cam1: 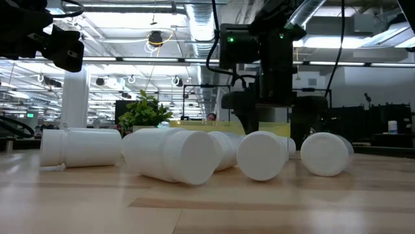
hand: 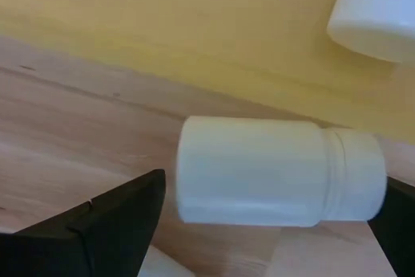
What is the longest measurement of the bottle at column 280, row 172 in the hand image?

~70 mm

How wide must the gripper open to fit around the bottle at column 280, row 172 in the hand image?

~36 mm

